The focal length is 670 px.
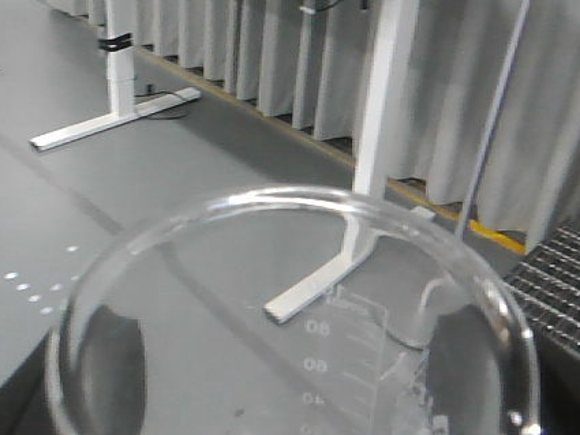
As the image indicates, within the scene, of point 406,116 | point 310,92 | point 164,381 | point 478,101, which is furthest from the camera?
point 310,92

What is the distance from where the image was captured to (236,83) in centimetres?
245.6

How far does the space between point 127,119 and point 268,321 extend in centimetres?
227.7

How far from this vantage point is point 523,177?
1.82m

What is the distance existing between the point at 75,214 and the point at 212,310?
1.83 m

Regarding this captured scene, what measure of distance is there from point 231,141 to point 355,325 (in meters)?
2.16

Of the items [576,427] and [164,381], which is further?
[164,381]

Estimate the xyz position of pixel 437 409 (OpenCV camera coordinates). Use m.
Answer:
(0.024, 0.032, 0.114)

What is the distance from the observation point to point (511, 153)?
1.80 m

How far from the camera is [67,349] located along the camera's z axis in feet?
0.32

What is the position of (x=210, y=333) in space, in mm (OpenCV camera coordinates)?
(-14, 21, 123)

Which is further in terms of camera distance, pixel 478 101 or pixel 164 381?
pixel 478 101

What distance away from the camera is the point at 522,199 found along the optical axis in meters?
1.85

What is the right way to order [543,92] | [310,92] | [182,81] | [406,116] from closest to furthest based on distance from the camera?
[543,92] < [406,116] < [310,92] < [182,81]

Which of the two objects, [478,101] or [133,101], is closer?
[478,101]

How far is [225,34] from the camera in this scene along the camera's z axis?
95.72 inches

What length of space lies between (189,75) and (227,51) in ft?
0.92

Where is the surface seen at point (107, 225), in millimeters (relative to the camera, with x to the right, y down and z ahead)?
(-494, 22, 1828)

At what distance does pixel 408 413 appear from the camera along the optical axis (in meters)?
0.12

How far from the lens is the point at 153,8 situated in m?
2.68

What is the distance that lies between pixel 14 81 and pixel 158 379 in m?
2.64

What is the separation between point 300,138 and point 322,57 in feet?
0.99

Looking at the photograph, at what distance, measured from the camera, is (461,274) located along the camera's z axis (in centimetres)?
10.9
